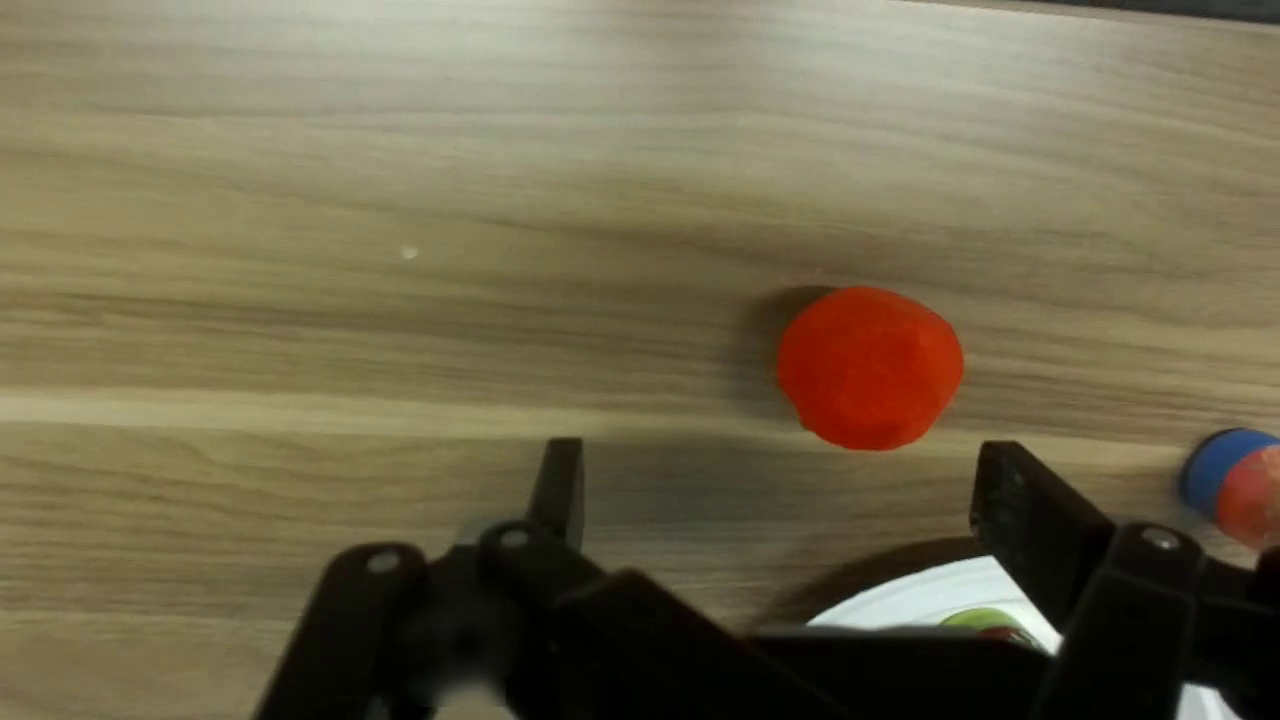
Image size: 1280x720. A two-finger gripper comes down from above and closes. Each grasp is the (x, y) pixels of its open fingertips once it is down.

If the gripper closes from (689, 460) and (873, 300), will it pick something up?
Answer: No

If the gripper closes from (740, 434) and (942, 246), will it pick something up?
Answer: Yes

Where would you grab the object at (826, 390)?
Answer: [[768, 441], [938, 266]]

